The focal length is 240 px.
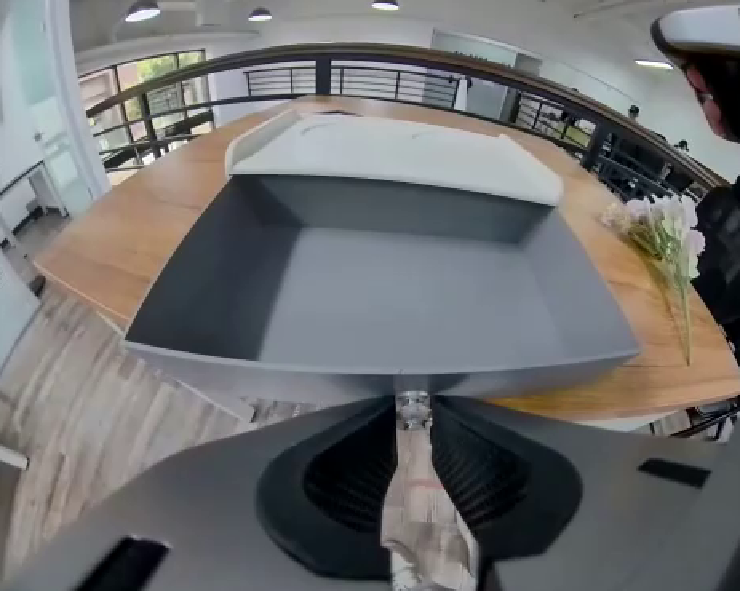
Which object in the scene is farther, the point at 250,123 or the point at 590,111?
the point at 590,111

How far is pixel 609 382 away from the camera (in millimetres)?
116

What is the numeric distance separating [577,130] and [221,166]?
412.4cm

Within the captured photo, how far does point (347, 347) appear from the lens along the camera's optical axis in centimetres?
13.8

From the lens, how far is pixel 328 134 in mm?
184

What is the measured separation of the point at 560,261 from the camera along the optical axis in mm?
135

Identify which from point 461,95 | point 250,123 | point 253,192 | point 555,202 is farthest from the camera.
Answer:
point 461,95

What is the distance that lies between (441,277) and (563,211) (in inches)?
11.15

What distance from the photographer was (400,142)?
17.8 centimetres

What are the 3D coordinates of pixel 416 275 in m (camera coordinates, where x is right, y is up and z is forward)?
(0.032, 0.014, 0.167)

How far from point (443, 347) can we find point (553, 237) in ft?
0.388

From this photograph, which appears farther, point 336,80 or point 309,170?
point 336,80

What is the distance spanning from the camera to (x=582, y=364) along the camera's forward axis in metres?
0.091

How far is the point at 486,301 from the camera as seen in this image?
14.9 centimetres

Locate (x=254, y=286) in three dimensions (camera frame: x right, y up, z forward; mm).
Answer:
(-76, 5, 157)

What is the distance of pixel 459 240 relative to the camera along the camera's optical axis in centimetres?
18.6

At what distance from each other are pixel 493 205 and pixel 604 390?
160 mm

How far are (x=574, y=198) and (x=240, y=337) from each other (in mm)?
516

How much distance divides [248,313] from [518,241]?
0.705 feet

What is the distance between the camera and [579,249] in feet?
0.395

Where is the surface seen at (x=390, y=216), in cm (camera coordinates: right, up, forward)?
(1.5, 6.2, 18.1)

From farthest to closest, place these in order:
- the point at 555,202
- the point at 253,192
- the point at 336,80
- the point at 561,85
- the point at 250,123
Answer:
the point at 336,80 → the point at 561,85 → the point at 250,123 → the point at 253,192 → the point at 555,202

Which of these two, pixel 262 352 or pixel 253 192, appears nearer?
pixel 262 352
